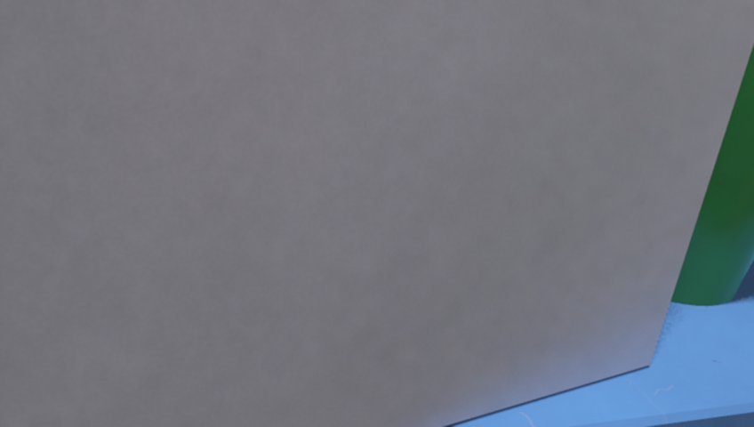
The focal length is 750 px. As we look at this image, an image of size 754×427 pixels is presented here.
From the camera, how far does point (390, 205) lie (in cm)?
16.1

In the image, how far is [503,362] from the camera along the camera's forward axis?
0.205 meters

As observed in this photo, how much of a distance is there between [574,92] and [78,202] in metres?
0.114

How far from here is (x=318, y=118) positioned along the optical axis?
14.3cm

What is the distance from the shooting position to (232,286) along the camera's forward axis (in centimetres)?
14.7

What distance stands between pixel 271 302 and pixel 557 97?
0.269ft

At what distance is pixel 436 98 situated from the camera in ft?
0.515

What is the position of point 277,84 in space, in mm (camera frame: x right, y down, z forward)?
(-18, -23, 136)

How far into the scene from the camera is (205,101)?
0.130 meters

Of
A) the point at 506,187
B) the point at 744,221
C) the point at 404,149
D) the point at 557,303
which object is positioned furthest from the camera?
the point at 744,221

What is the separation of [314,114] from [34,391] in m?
0.071

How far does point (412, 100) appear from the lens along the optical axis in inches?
6.05

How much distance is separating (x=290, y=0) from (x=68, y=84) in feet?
0.130

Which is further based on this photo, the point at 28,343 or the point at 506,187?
the point at 506,187

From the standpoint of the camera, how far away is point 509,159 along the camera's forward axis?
17.6 centimetres

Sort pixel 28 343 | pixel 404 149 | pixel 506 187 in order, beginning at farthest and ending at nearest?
pixel 506 187
pixel 404 149
pixel 28 343

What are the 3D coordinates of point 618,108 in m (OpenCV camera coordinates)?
(0.061, -0.027, 0.190)

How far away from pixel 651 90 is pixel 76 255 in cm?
14.5

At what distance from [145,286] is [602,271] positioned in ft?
0.431

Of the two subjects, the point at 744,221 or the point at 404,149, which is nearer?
the point at 404,149

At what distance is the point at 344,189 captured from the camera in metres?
0.153

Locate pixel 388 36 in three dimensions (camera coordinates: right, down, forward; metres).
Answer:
(0.002, -0.034, 0.145)

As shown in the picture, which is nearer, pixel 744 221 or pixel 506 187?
pixel 506 187
